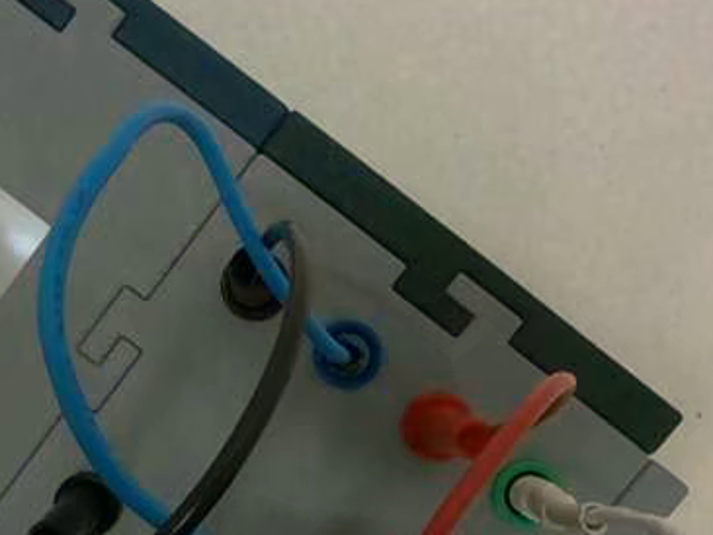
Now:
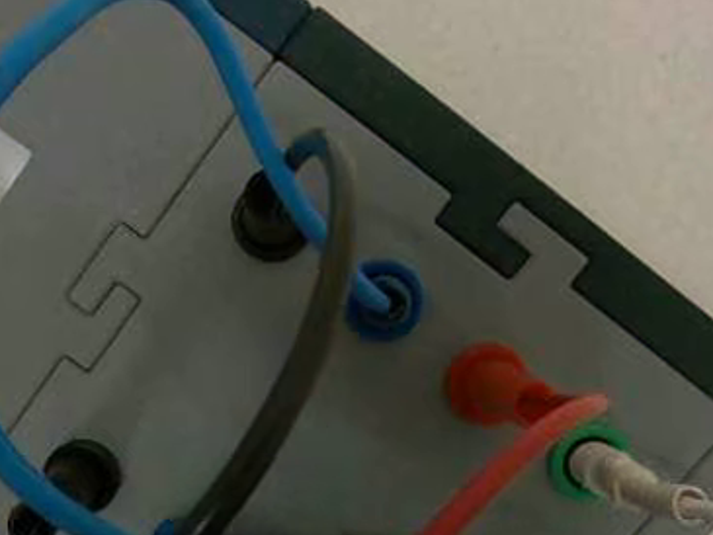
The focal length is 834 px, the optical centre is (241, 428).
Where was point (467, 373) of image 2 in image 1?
[420, 416]
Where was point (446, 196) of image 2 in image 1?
[401, 266]
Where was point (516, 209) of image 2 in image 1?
[461, 279]
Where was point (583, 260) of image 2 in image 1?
[518, 321]
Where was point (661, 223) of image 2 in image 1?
[604, 289]
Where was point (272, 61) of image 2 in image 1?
[255, 154]
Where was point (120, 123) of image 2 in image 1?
[126, 204]
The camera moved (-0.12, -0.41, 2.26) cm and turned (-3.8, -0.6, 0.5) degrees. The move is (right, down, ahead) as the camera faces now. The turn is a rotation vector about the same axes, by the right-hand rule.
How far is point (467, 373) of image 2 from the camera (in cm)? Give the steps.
Same point in image 1: (420, 416)
Lens distortion: small
Corrected for the turn = (420, 416) rotated by (3.8, 0.6, -0.5) degrees = (429, 359)
Disparity in x = 429 - 467 = -38 px
Pixels from centre = 429 - 241 = 188 px
Depth = (focal length * move right - pixels from centre * move ahead) / disparity = (834 * (-0.12) - 188 * 2.26) / (-38) = (-100.08 - 424.88) / (-38) = -524.96 / (-38) = 13.8 cm
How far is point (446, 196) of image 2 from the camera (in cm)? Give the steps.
Same point in image 1: (401, 266)
Lens distortion: small
Corrected for the turn = (401, 266) rotated by (3.8, 0.6, -0.5) degrees = (411, 206)
Disparity in x = 411 - 446 = -35 px
Pixels from centre = 411 - 241 = 170 px
Depth = (focal length * move right - pixels from centre * move ahead) / disparity = (834 * (-0.12) - 170 * 2.26) / (-35) = (-100.08 - 384.2) / (-35) = -484.28 / (-35) = 13.8 cm
